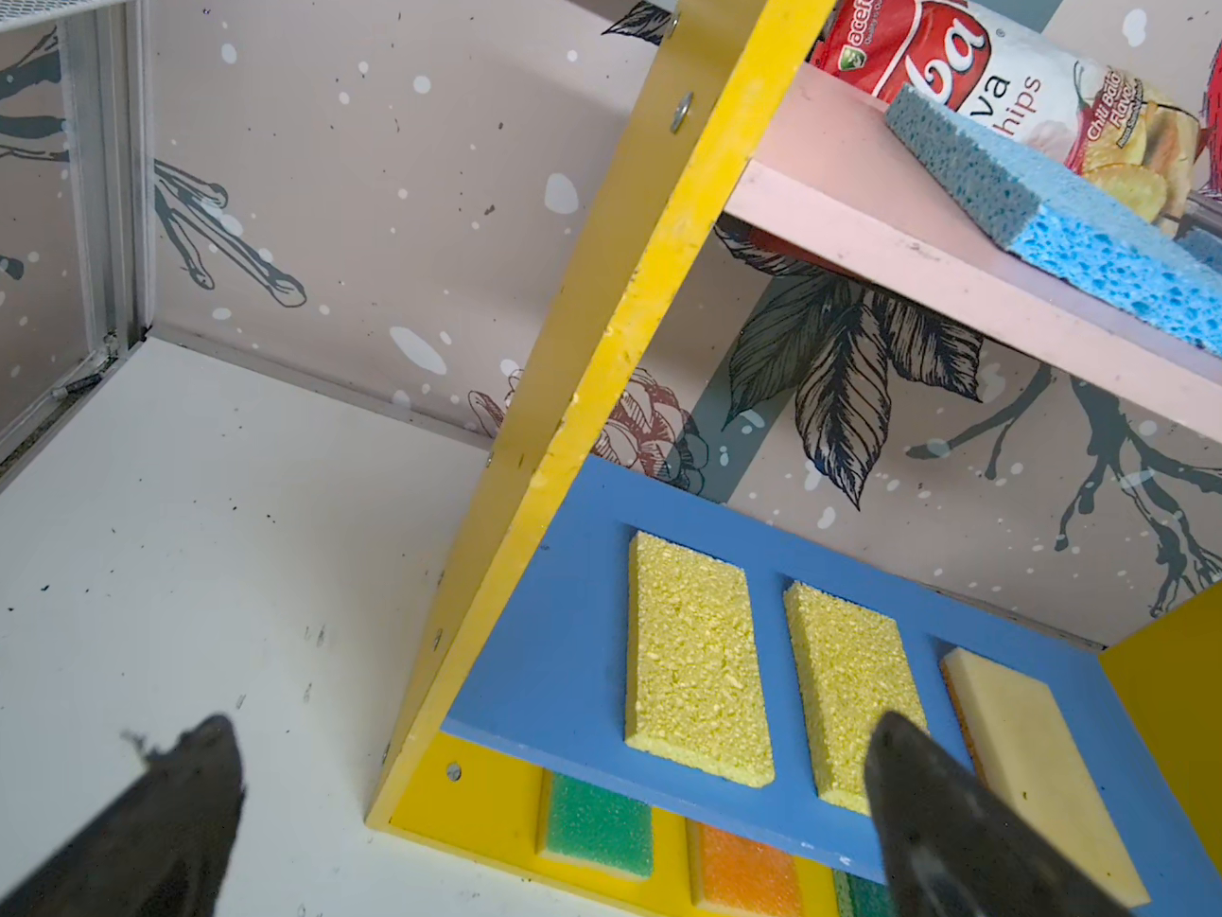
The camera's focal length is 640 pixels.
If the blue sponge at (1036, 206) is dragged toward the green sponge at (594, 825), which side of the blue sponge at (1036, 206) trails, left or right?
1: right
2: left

1

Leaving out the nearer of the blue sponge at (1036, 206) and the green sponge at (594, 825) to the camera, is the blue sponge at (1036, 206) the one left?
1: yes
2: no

2

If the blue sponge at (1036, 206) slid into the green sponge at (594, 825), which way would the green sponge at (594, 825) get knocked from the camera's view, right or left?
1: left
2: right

1

